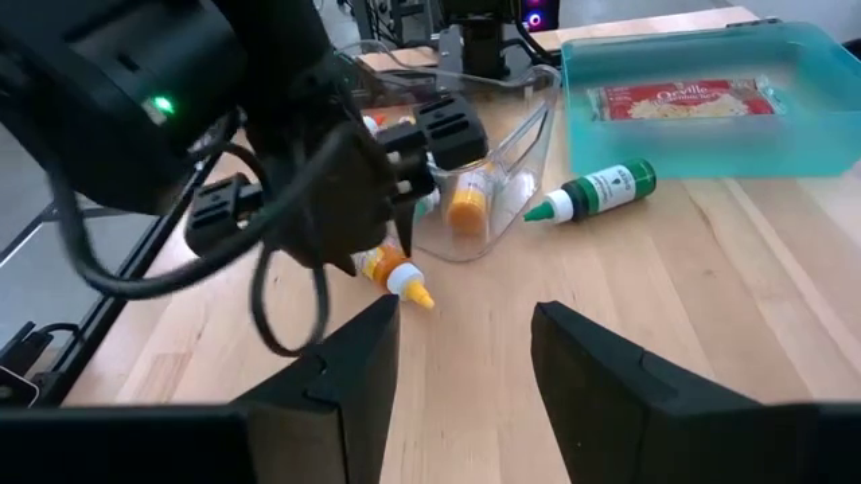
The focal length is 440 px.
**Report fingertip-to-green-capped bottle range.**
About 12.2 inches.

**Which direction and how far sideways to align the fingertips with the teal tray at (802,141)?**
11.9 inches right.

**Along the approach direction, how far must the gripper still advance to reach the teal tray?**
About 10.8 inches.

